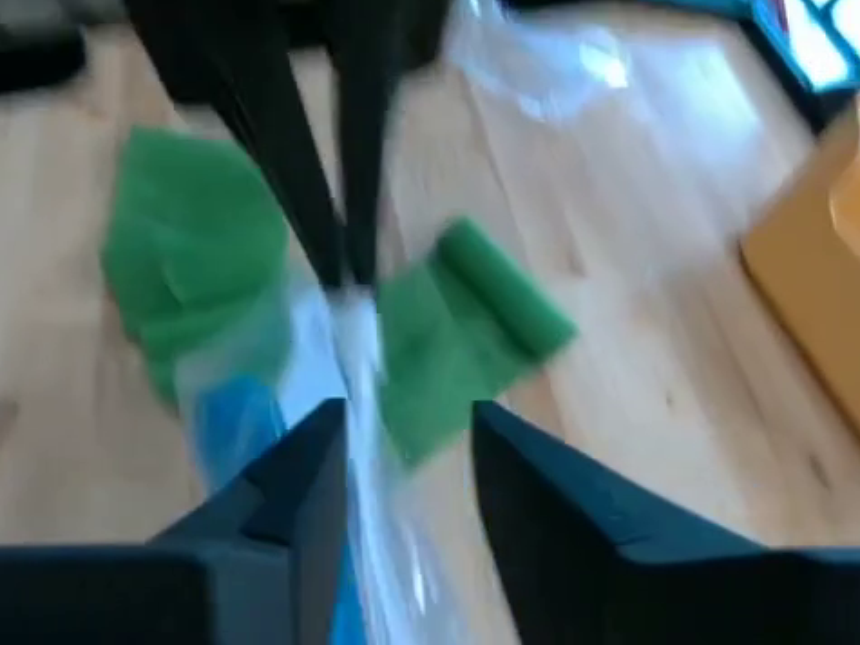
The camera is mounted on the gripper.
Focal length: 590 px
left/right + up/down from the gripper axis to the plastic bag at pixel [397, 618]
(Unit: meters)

0.006 right / 0.161 down

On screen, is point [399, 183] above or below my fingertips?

above

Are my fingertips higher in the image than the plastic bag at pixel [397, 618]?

yes

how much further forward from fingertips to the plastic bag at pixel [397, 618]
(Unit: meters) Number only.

0.102

